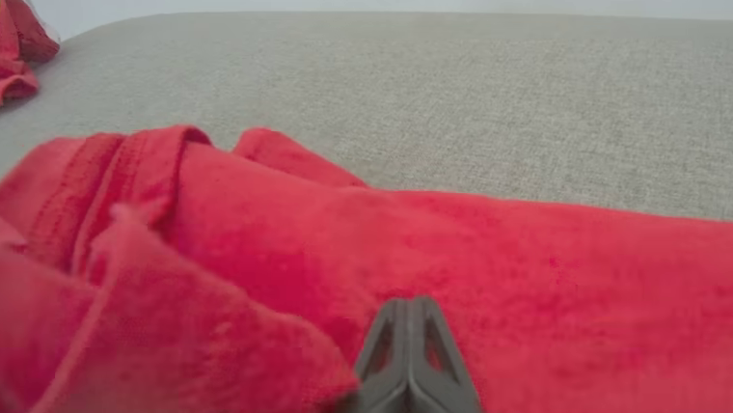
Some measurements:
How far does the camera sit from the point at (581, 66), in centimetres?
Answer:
Measured from the camera, the point at (581, 66) is 22.1 cm away.
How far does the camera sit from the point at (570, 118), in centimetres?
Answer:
Measured from the camera, the point at (570, 118) is 18.8 cm away.
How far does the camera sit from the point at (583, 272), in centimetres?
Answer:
Measured from the camera, the point at (583, 272) is 11.4 cm away.
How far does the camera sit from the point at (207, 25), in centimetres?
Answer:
Measured from the camera, the point at (207, 25) is 40.6 cm away.
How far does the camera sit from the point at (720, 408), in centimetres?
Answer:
Measured from the camera, the point at (720, 408) is 8.2 cm away.
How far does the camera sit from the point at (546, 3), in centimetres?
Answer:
Measured from the camera, the point at (546, 3) is 47.0 cm away.
